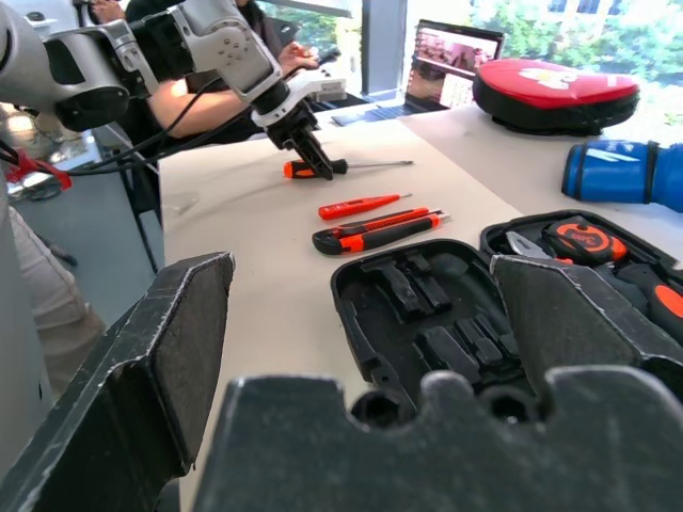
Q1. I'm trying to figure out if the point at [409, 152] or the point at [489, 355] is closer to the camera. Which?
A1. Should be the point at [489, 355].

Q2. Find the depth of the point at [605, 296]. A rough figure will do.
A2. 7 cm from the camera.

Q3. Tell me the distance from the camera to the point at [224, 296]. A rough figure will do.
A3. Close to 10 cm.

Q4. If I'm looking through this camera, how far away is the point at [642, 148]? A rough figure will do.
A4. It's roughly 41 cm from the lens.

